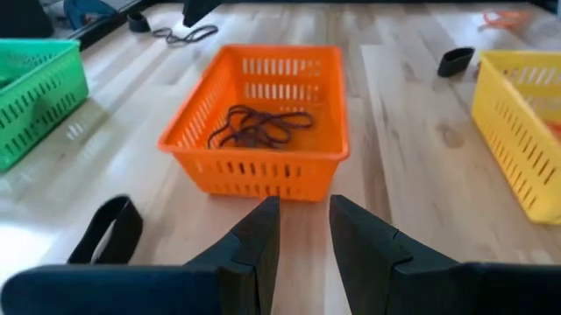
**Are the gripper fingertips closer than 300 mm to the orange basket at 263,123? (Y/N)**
Y

